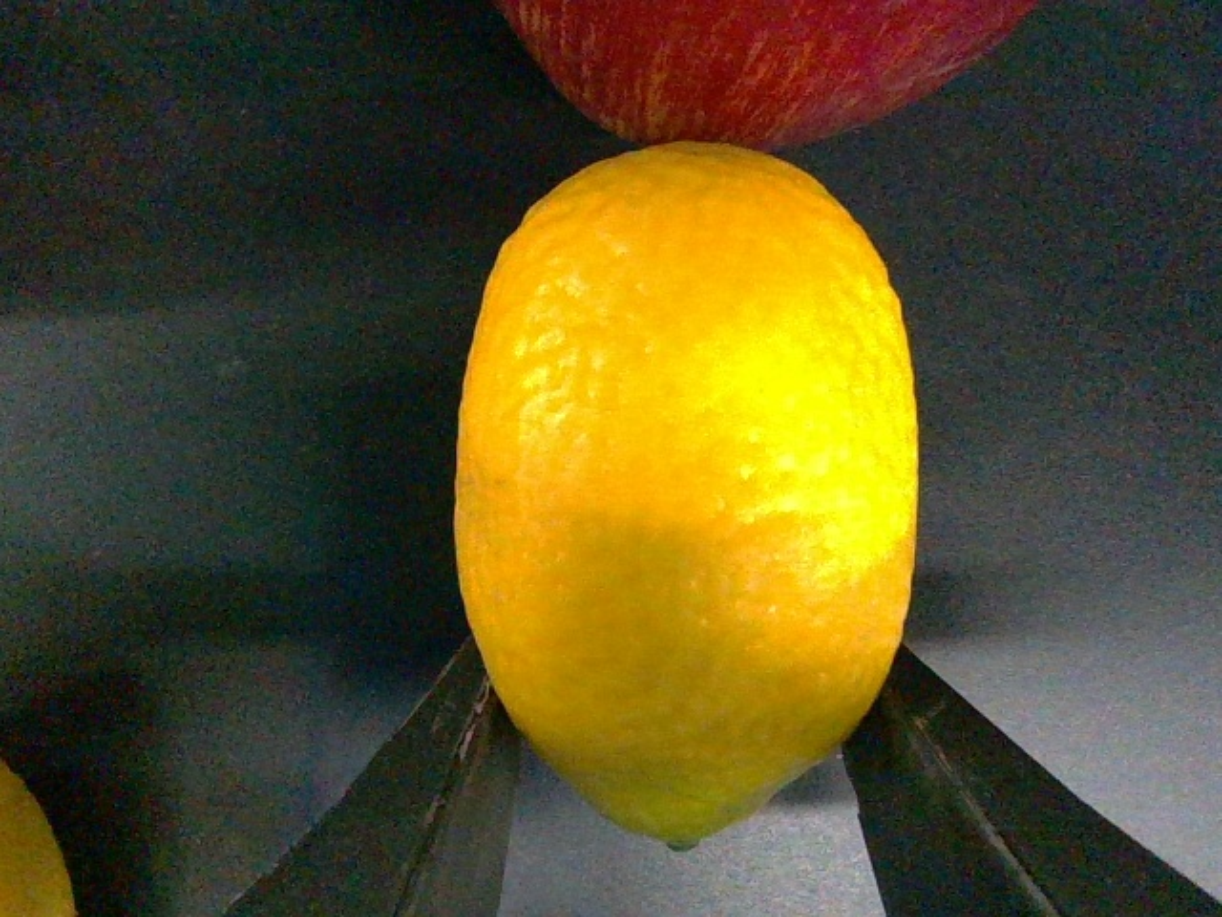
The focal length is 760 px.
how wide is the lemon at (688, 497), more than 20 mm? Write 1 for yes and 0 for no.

1

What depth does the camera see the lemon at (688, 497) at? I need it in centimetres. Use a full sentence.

Relative to the camera, the lemon at (688, 497) sits at a depth of 7 cm.

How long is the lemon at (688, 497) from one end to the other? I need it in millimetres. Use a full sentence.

The length of the lemon at (688, 497) is about 72 mm.

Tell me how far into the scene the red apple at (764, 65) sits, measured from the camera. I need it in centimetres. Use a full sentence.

The distance between the lens and the red apple at (764, 65) is 7 cm.

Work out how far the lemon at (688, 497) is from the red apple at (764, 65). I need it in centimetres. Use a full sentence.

The distance of the lemon at (688, 497) from the red apple at (764, 65) is about 4 cm.

